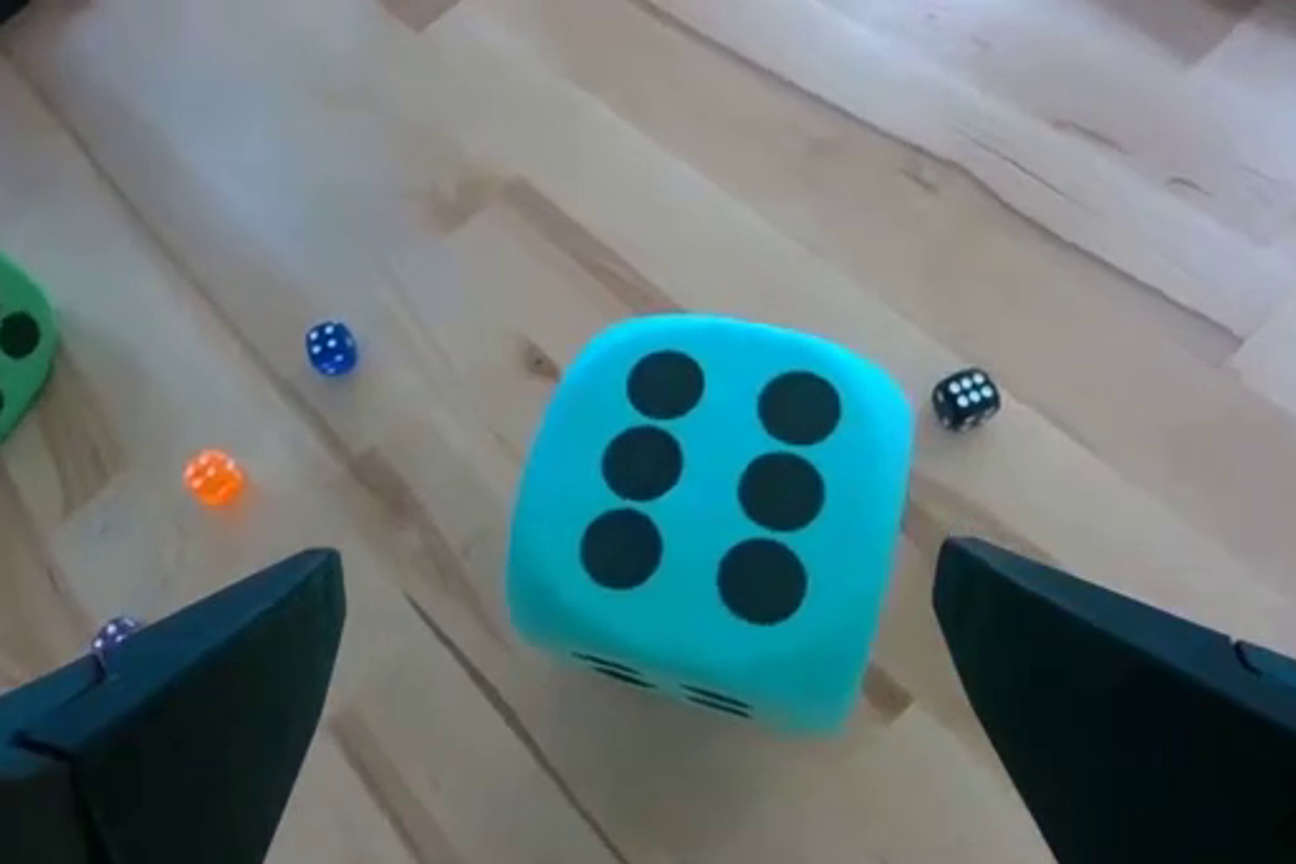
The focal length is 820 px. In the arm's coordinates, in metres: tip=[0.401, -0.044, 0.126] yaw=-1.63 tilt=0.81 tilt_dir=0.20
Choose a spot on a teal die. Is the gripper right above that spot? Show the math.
Teal die: at (713, 488)
Spot straight below the gripper: (711, 659)
Error right in the image ≈ 0.002 m
Error up in the image ≈ 0.034 m
Image right, in the arm's axes = (cos(yaw), sin(yaw)) = (cos(-1.63), sin(-1.63)) = (-0.059, -0.998)
Image up, in the arm's axes = (-sin(yaw), cos(yaw)) = (0.998, -0.059)
Move = error right · image right + error up · image up = 0.002 · (-0.059, -0.998) + 0.034 · (0.998, -0.059) = (0.034, -0.004) m
New position = tip + move = (0.401, -0.044) + (0.034, -0.004) = (0.435, -0.048) m
Length of the move = √(0.034² + (-0.004)²) = 0.034 m
Lined up (within 0.02 m)? 0.034 ≥ 0.02, so no
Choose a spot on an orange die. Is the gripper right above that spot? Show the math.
Orange die: at (213, 476)
Spot straight below the gripper: (711, 659)
Error right in the image ≈ -0.171 m
Error up in the image ≈ 0.076 m
Image right, in the arm's axes = (cos(yaw), sin(yaw)) = (cos(-1.63), sin(-1.63)) = (-0.059, -0.998)
Image up, in the arm's axes = (-sin(yaw), cos(yaw)) = (0.998, -0.059)
Move = error right · image right + error up · image up = -0.171 · (-0.059, -0.998) + 0.076 · (0.998, -0.059) = (0.086, 0.166) m
New position = tip + move = (0.401, -0.044) + (0.086, 0.166) = (0.487, 0.122) m
Length of the move = √(0.086² + 0.166²) = 0.187 m
Lined up (within 0.02 m)? 0.187 ≥ 0.02, so no
